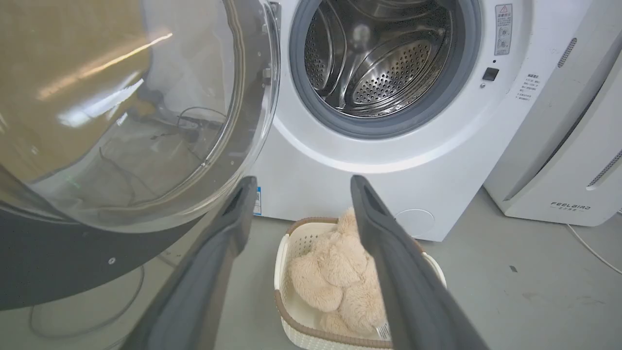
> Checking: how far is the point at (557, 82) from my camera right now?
645 millimeters
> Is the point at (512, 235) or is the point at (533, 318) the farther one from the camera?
The point at (512, 235)
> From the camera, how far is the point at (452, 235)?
735 millimeters
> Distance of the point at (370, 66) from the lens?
768 millimeters
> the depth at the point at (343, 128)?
520 millimeters
